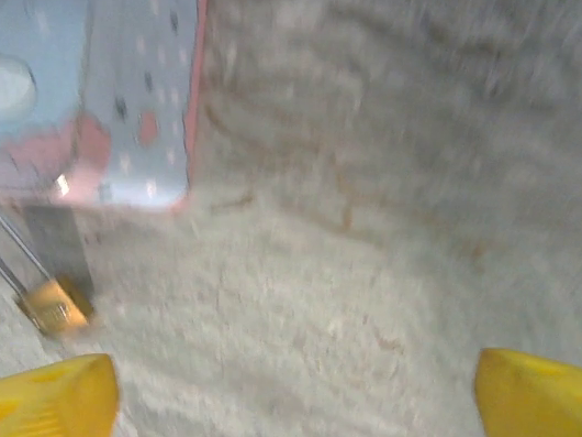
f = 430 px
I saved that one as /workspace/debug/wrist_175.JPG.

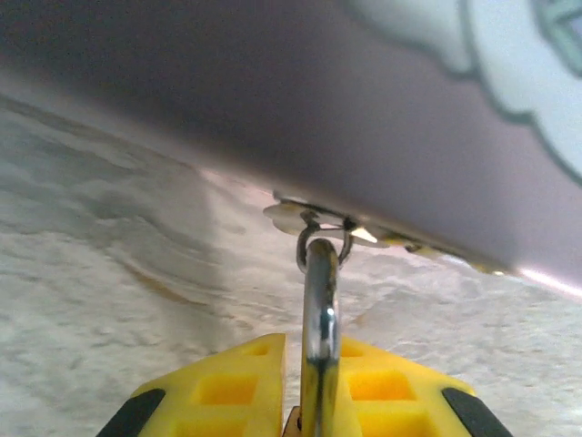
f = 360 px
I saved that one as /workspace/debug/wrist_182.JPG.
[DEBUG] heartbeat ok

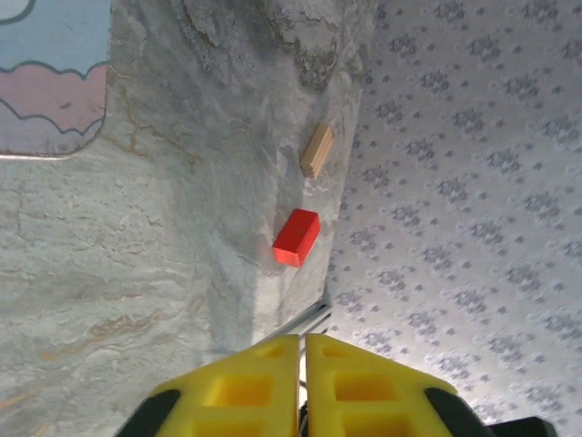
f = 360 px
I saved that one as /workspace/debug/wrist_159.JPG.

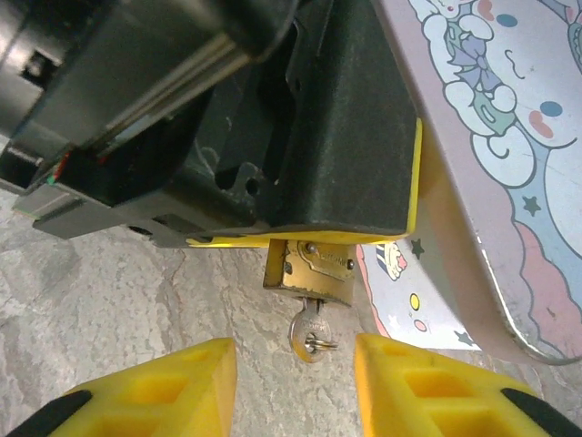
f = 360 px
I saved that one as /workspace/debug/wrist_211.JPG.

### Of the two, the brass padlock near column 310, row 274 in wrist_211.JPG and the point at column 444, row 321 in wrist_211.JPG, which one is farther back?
point at column 444, row 321 in wrist_211.JPG

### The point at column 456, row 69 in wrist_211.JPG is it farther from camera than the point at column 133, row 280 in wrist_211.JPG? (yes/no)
no

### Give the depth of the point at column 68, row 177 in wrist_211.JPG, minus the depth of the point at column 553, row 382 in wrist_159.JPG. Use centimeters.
-48.1

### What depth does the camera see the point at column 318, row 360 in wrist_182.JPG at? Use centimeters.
6.0

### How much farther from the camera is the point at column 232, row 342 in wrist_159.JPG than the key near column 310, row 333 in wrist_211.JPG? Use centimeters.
24.7

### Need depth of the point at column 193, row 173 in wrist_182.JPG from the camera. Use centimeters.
8.9

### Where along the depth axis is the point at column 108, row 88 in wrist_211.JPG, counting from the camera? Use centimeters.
4.0

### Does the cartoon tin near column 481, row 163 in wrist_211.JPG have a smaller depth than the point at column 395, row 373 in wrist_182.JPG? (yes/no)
no

